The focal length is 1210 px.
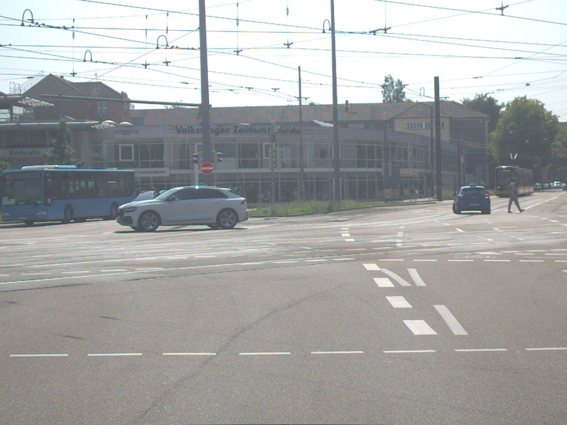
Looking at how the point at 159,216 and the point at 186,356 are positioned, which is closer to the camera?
the point at 186,356

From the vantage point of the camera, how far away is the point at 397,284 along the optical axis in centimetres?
1912

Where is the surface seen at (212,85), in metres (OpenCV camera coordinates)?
(-3.29, -5.82, 55.92)

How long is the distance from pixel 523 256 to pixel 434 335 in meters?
12.3

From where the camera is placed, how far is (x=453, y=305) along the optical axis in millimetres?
16225

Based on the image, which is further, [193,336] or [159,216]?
[159,216]

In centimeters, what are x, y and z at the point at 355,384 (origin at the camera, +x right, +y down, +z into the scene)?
(58, 137, 977)

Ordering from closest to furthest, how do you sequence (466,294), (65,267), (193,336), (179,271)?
(193,336) < (466,294) < (179,271) < (65,267)

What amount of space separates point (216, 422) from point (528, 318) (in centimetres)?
741

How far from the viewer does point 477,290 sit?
18245 millimetres

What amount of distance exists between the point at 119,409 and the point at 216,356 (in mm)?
2923

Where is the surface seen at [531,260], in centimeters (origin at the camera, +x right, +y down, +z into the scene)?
(485, 93, 2374)

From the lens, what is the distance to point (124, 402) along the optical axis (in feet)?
28.9

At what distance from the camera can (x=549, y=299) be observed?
55.8 feet

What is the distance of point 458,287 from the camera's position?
744 inches

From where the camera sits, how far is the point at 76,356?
37.2ft

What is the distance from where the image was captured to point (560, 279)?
20.0 m

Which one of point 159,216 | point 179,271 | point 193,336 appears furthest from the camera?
point 159,216

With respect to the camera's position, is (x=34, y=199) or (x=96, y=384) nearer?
(x=96, y=384)

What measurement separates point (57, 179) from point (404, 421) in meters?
54.8

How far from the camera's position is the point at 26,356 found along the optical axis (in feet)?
37.0

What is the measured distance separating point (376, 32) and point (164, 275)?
503 inches

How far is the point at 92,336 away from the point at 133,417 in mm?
4685
